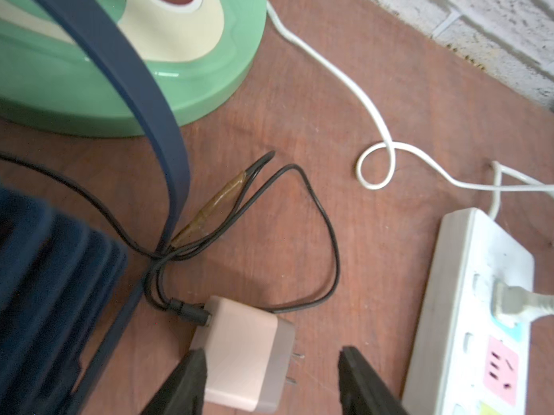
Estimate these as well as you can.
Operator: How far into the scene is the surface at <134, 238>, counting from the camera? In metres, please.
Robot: 0.143 m.
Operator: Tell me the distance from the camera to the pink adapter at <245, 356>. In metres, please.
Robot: 0.128 m from the camera.
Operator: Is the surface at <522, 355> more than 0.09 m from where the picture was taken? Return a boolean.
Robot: True
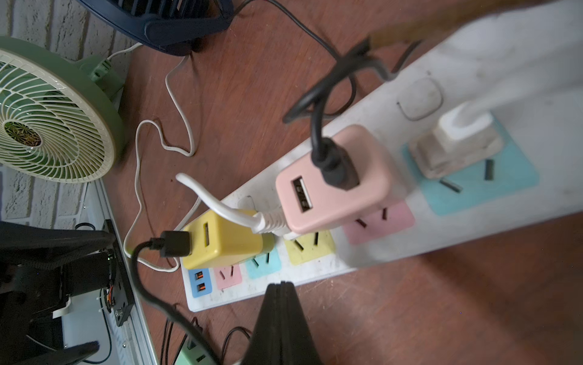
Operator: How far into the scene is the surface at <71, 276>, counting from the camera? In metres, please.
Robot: 0.353 m.
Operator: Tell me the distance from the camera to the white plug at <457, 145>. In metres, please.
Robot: 0.083 m from the camera.
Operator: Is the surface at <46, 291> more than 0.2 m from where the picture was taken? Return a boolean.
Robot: True
